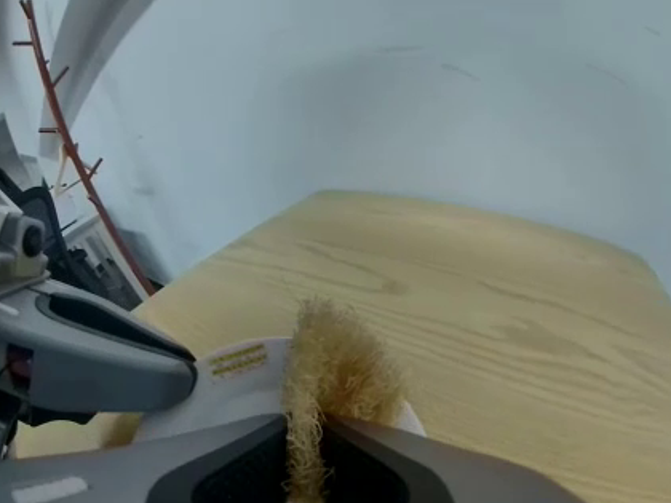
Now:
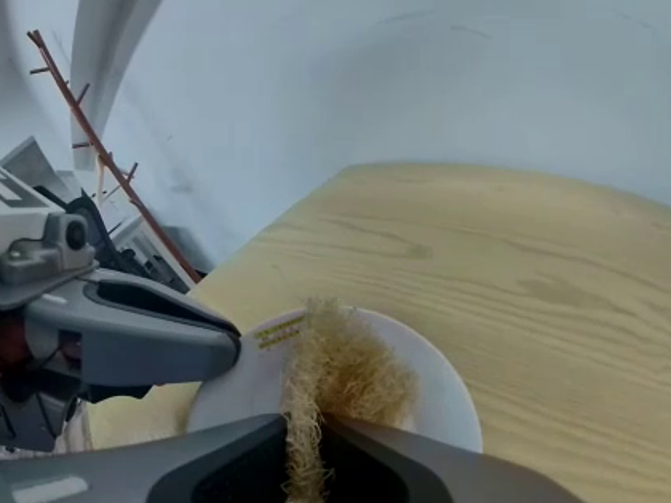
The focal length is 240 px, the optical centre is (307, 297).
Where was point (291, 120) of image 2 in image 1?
[268, 136]
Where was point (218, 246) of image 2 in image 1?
[175, 257]
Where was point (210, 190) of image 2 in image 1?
[173, 198]
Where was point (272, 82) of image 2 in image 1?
[254, 95]
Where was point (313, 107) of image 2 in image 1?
[292, 127]
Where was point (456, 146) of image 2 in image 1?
[430, 182]
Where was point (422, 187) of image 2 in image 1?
[394, 220]
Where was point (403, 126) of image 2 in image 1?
[380, 158]
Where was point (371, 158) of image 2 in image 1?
[344, 186]
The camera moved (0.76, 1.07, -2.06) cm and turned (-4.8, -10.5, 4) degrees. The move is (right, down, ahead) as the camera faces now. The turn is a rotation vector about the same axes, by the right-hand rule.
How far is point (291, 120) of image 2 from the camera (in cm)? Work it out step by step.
Same point in image 1: (268, 136)
Lens distortion: too large to triangulate
Depth ≈ 44.5 cm
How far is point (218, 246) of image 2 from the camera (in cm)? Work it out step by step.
Same point in image 1: (175, 257)
Lens distortion: too large to triangulate
Depth ≈ 120.3 cm
